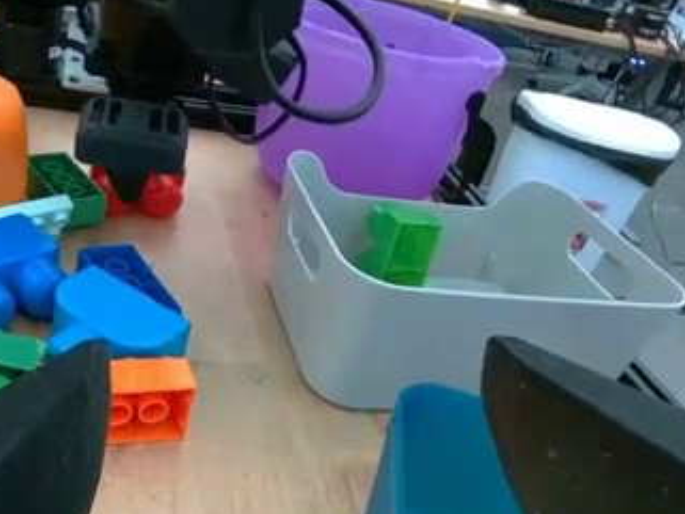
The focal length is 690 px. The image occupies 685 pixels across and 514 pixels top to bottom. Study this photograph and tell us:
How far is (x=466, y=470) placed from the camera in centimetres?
29.6

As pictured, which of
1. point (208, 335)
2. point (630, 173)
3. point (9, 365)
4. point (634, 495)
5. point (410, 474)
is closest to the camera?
point (634, 495)

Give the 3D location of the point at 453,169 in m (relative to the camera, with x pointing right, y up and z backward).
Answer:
(0.090, 0.074, -0.608)

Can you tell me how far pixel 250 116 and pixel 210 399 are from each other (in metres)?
0.35

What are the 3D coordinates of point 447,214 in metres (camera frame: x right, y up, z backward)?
(0.064, 0.027, -0.457)

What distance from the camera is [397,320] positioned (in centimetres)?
31.7

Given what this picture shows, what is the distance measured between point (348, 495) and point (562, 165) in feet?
5.87

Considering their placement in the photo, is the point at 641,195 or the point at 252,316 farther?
the point at 641,195

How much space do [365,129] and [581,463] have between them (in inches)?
16.09

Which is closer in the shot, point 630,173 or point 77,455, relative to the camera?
point 77,455

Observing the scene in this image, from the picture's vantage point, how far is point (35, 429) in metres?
0.07

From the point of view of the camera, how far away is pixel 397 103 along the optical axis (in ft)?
1.54

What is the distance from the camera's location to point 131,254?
36.8 centimetres

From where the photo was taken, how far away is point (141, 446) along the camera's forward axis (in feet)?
0.95

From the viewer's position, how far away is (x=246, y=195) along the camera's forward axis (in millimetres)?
522

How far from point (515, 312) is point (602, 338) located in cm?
6.0

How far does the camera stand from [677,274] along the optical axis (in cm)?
283.9
